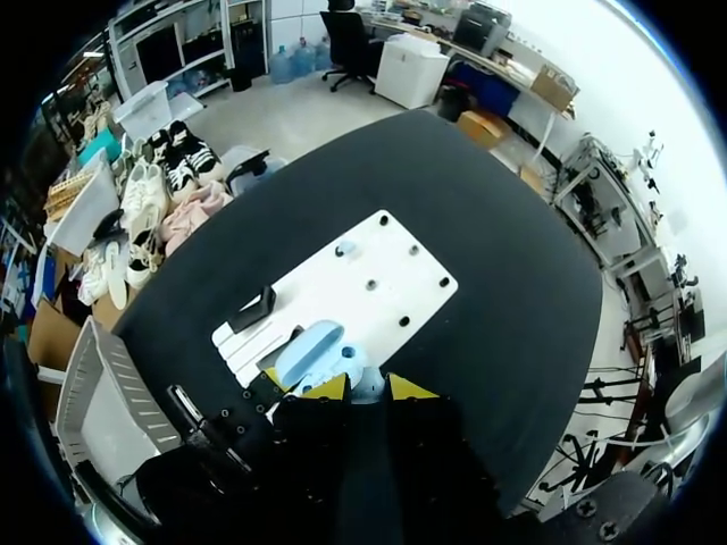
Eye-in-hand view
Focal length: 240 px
Q: Which of the surface at <504, 127> and the surface at <255, 203> is the camera farther from?
A: surface at <504, 127>
Q: How distant is the surface at <269, 181> from the surface at <228, 108> in mm? Just the number.
A: 2351
Q: distance the surface at <504, 127> and the surface at <366, 257>
Use mm. Just the number.
A: 2468
Q: How much distance separates the camera from the surface at <258, 368> in mm? Just the number.
A: 226
Q: Straight-line distance, the surface at <258, 368> to the surface at <358, 114> in mm? Just the number.
A: 2113
Q: What's the depth to the surface at <228, 108> in mm? Just the number.
A: 1588
Q: camera to the surface at <358, 114> distance pls
Use mm. Just the number.
A: 1664
